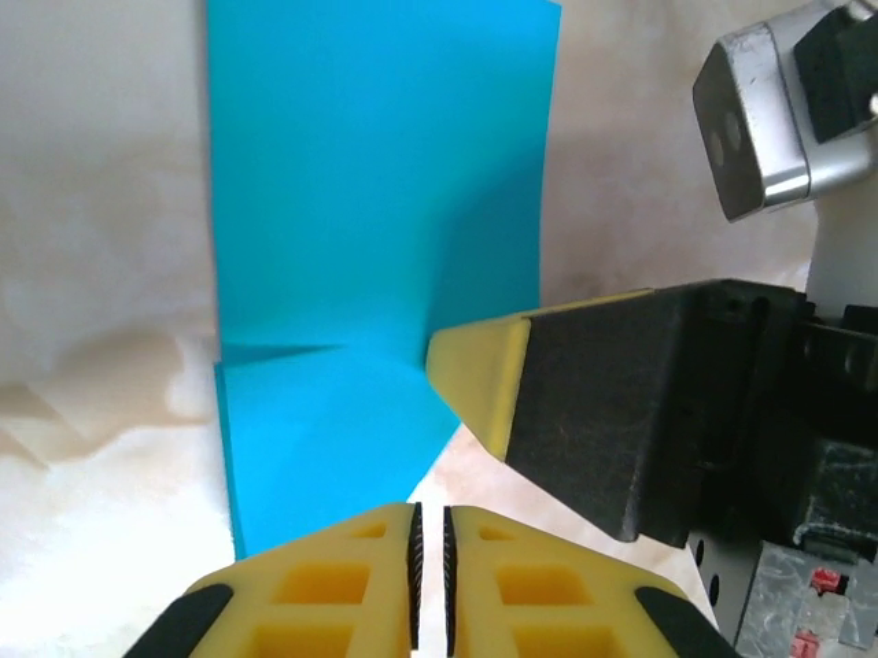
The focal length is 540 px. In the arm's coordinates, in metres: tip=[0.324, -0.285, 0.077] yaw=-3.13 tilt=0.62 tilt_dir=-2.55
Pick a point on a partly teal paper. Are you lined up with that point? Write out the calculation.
Partly teal paper: at (379, 126)
Going straight down, the gripper lands at: (313, 429)
Offset right in the picture: about 0.018 m
Offset up in the picture: about 0.082 m
Picture right, in the arm's axes = (cos(yaw), sin(yaw)) = (cos(-3.13), sin(-3.13)) = (-1.000, -0.012)
Picture up, in the arm's axes = (-sin(yaw), cos(yaw)) = (0.012, -1.000)
Move = offset right * picture right + offset up * picture up = 0.018 * (-1.000, -0.012) + 0.082 * (0.012, -1.000) = (-0.017, -0.082) m
Goal = tip + move = (0.324, -0.285) + (-0.017, -0.082) = (0.307, -0.367) m
Length of the move = sqrt((-0.017)^2 + (-0.082)^2) = 0.084 m
Lined up (within 0.02 m)? 0.084 >= 0.02, so no
